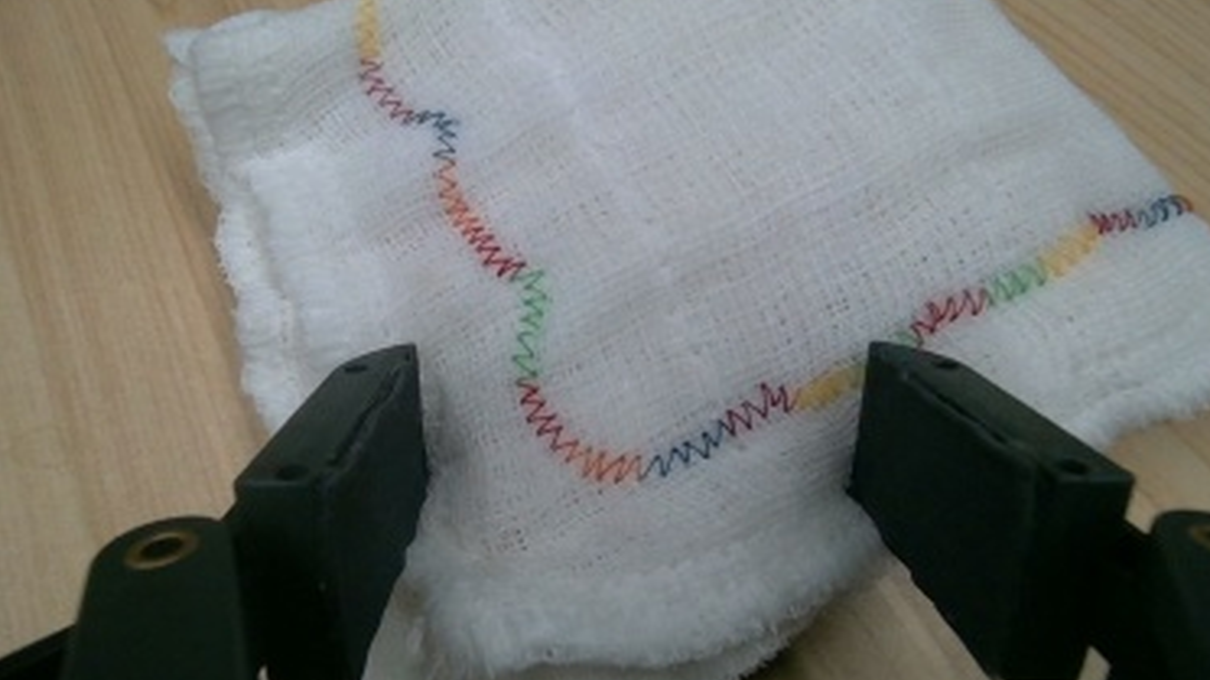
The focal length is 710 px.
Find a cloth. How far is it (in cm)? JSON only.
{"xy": [635, 174], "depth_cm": 10.0}
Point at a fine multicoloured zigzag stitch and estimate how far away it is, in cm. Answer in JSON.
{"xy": [603, 463], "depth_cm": 9.1}
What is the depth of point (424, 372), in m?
0.099
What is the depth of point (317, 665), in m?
0.065
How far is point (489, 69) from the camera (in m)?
0.113
